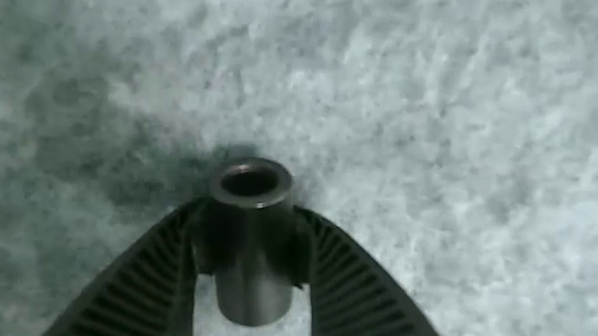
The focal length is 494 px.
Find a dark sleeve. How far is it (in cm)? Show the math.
Location: (249, 259)
Endpoints: (227, 167), (274, 320)
Size in the image = √((274 - 227)² + (320 - 167)²) = 160 px
Actual size ≈ 3.8 cm
Depth = focal length · actual size / size in the image = 494 · 3.8 / 160 = 11.7 cm
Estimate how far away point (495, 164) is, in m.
0.117
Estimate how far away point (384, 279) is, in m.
0.096
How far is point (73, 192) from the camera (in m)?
0.130
